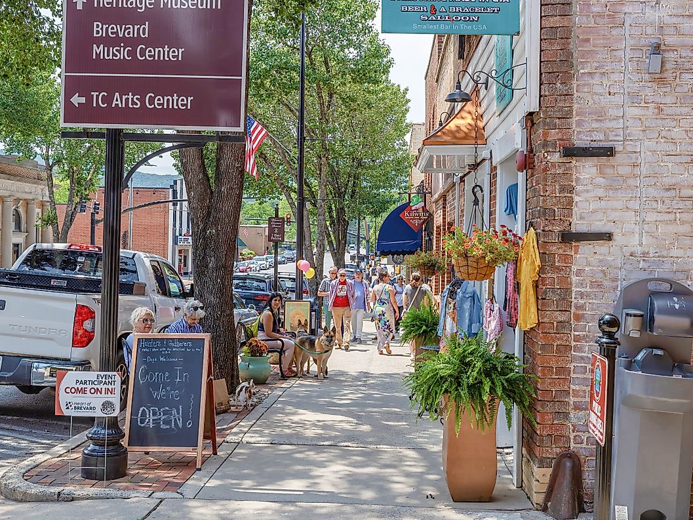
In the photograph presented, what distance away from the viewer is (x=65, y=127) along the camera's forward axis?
7.04 metres

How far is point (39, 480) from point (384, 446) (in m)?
3.40

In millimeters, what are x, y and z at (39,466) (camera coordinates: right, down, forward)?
(-2656, 1788, 7193)

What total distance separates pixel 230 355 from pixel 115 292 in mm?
4112

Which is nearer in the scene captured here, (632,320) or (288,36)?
(632,320)

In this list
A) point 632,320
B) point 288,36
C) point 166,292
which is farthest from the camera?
point 288,36

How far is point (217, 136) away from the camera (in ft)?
24.7

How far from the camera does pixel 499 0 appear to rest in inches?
261

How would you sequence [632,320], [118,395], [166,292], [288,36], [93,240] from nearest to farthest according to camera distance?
1. [632,320]
2. [118,395]
3. [166,292]
4. [288,36]
5. [93,240]

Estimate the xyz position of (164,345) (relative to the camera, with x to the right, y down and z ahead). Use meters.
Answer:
(-1.67, 0.78, 7.59)

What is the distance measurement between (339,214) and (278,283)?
15.9m

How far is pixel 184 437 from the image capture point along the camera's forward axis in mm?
7348

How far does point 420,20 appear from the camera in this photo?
262 inches

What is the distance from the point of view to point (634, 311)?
5.44 meters

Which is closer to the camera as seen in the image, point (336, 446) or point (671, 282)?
point (671, 282)

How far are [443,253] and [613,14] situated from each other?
9022mm

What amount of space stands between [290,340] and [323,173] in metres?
16.8

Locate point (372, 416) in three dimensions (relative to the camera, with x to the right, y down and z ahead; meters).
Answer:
(0.32, 1.95, 10.36)

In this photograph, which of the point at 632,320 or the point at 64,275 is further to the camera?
the point at 64,275

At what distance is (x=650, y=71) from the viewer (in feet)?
20.5

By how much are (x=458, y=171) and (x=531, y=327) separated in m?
6.04

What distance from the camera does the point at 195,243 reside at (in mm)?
10924

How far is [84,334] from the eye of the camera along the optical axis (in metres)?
8.96
